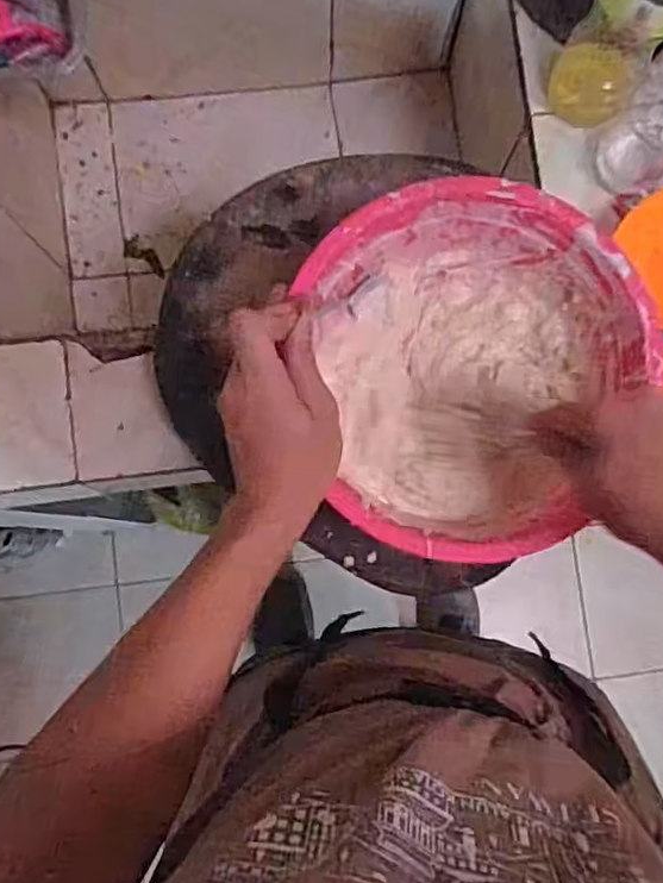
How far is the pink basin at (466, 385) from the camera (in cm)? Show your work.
Edges: (475, 176), (475, 564)
Actual size ≈ 29.2 cm
Apparent size = 564 − 176 = 388 px
Focal length ≈ 720 px
Depth = focal length × actual size ÷ apparent size = 720 × 29.2 ÷ 388 = 54.2 cm
